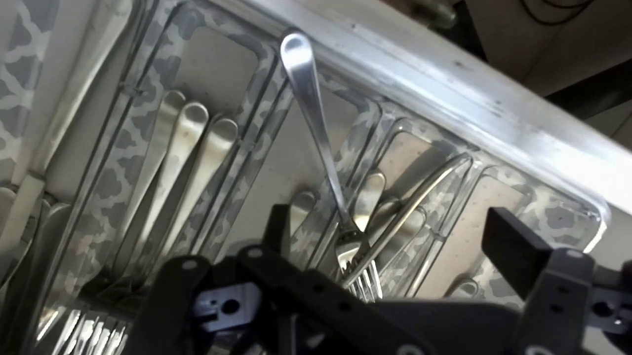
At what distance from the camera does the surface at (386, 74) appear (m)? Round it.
0.14 m
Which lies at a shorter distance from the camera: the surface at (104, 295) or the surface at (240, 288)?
the surface at (240, 288)
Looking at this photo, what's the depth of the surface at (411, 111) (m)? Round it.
0.21 m
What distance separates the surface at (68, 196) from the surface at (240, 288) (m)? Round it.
0.16 m
